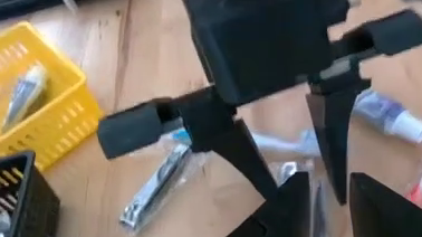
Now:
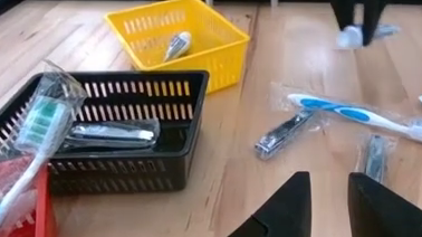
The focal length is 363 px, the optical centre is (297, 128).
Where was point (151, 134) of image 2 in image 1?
[1, 236]
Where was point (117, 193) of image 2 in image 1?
out of view
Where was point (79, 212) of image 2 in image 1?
out of view
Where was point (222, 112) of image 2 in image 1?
[88, 173]
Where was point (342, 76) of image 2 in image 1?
hidden
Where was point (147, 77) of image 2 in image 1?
out of view
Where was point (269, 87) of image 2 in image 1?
hidden
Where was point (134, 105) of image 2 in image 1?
out of view
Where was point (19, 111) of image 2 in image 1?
out of view
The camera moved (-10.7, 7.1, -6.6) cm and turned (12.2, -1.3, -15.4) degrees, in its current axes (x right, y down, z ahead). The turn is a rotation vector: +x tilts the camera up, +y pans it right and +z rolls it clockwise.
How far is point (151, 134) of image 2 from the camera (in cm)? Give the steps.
Match in image 1: (1, 236)
Lens distortion: small
Corrected for the turn = (1, 236) rotated by (-12.2, 1.3, 15.4) degrees = (-33, 234)
Parallax in x = -33 - 151 = -184 px
Pixels from centre = -33 - 297 = -330 px
Depth = (focal length × move right - pixels from centre × move ahead) / parallax = (363 × (-10.7) - (-330) × (-6.6)) / (-184) = (-3884.1 - 2178) / (-184) = -6062.1 / (-184) = 32.9 cm
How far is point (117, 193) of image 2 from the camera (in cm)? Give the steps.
Match in image 1: out of view, so can't triangulate
Depth by eye ≈ 28.1 cm
